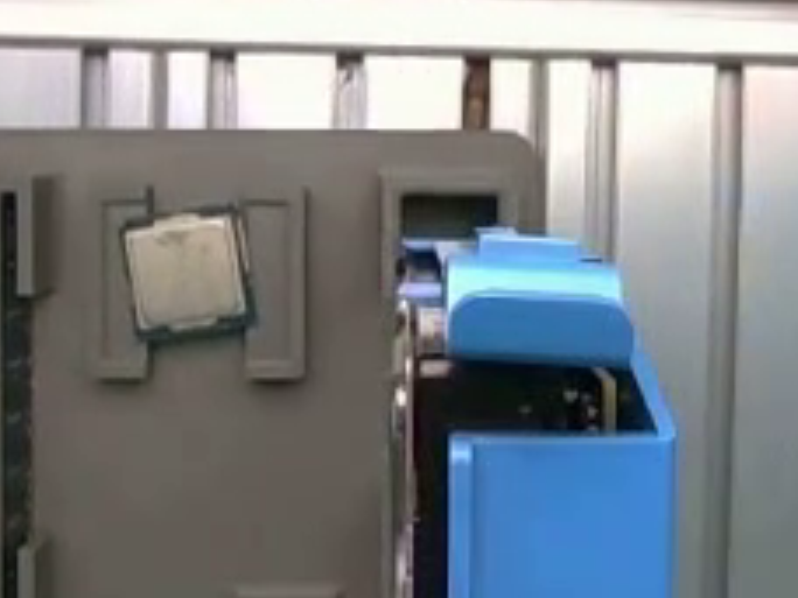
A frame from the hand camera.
Determine the physical width of the small chip. (Unit: inches) Number only.

1.4

what is distance of the small chip to the camera
(Unit: inches) Number only.

16.3

